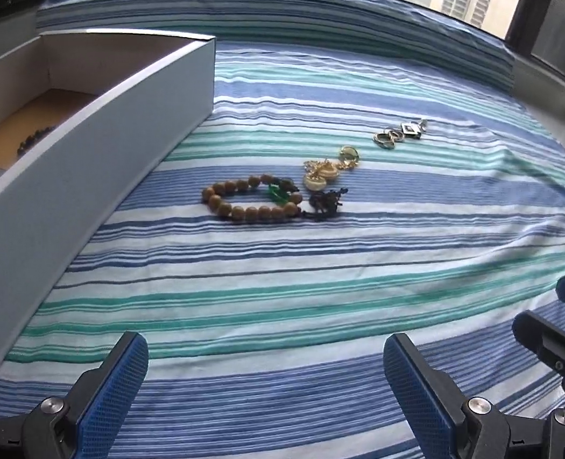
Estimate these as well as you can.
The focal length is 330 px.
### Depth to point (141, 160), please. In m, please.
0.282 metres

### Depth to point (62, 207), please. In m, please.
0.199 metres

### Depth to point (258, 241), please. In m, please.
0.269 metres

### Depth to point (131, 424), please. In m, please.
0.161 metres

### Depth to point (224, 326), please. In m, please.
0.216 metres

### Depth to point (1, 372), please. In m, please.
0.155 metres

